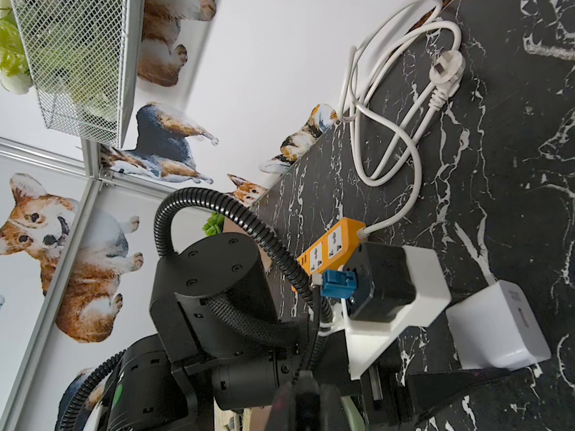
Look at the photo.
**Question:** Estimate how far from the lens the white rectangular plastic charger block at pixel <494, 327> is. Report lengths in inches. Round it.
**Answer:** 9 inches

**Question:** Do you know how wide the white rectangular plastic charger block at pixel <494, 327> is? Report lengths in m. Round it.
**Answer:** 0.06 metres

